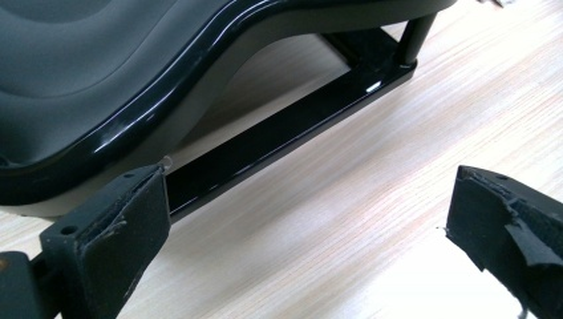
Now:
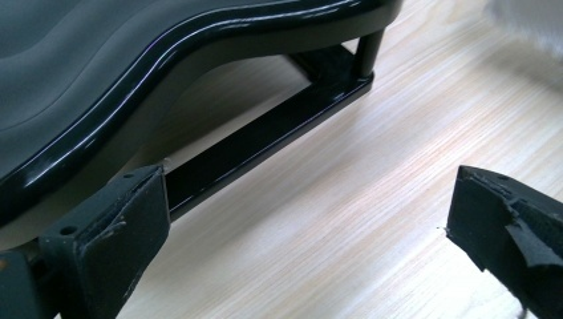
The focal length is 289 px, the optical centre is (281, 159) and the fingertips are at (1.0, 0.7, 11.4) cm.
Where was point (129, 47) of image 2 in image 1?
[191, 16]
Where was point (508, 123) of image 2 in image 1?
[558, 117]
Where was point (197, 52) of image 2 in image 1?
[260, 23]
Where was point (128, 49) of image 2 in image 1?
[190, 19]
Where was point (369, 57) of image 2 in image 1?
[415, 43]
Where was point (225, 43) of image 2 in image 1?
[289, 15]
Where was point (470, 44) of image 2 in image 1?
[518, 34]
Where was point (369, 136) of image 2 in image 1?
[410, 124]
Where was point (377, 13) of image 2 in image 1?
out of view
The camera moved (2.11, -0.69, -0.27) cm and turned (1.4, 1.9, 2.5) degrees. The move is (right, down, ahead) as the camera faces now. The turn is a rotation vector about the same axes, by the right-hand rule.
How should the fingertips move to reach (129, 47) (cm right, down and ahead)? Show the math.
In image 1: (191, 16)
Lens distortion: small
With the camera's turn undone = (191, 16) rotated by (-1.4, -1.9, -2.5) degrees = (175, 27)
Disparity in x = 175 - 129 = 46 px
Pixels from centre = 175 - 281 = -106 px
Depth = (focal length * move right - pixels from centre * move ahead) / disparity = (289 * 2.11 - (-106) * (-0.27)) / 46 = (609.79 - 28.62) / 46 = 581.17 / 46 = 12.6 cm
Right of the camera = (x - centre x) * depth / focal length = (129 - 281) * 12.6 / 289 = -6.6 cm
Down from the camera = (y - centre y) * depth / focal length = (47 - 159) * 12.6 / 289 = -4.9 cm
From the fingertips = (right, down, depth) - fingertips = (-6.6, -4.9, 12.6) - (1.0, 0.7, 11.4) = (-7.6, -5.6, 1.2) cm
Would closing now pinch that exact spot? no
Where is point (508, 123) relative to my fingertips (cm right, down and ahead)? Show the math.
In image 1: (558, 117)
Lens distortion: small
With the camera's turn undone = (558, 117) rotated by (-1.4, -1.9, -2.5) degrees = (537, 114)
Disparity in x = 537 - 508 = 29 px
Pixels from centre = 537 - 281 = 256 px
Depth = (focal length * move right - pixels from centre * move ahead) / disparity = (289 * 2.11 - 256 * (-0.27)) / 29 = (609.79 - (-69.12)) / 29 = 678.91 / 29 = 23.4 cm
Right of the camera: about 18.6 cm
Down from the camera: about -3.0 cm
From the fingertips = (right, down, depth) - fingertips = (18.6, -3.0, 23.4) - (1.0, 0.7, 11.4) = (17.6, -3.7, 12.0) cm
Would closing now pinch that exact spot? no
